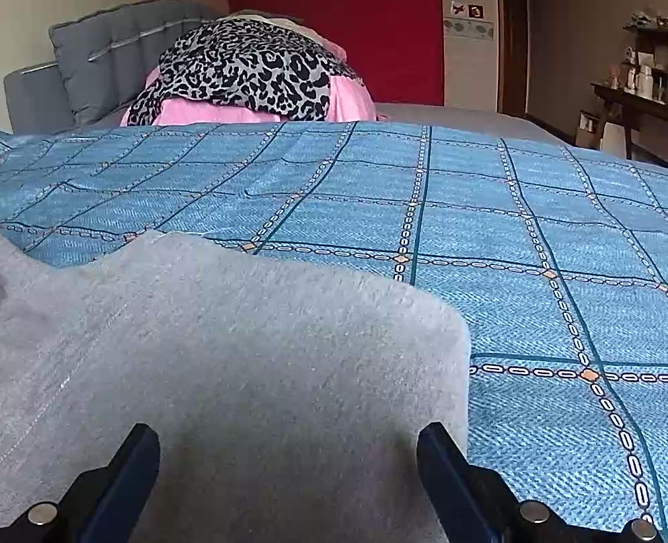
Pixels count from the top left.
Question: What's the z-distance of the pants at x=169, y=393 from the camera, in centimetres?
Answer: Close to 15.4 centimetres.

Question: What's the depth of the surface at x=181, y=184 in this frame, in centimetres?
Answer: I'd estimate 50.8 centimetres.

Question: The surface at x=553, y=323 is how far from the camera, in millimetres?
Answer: Roughly 252 millimetres from the viewpoint.

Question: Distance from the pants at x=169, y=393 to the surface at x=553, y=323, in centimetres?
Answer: Around 23.8 centimetres, point to point.

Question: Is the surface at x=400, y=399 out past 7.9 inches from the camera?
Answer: no

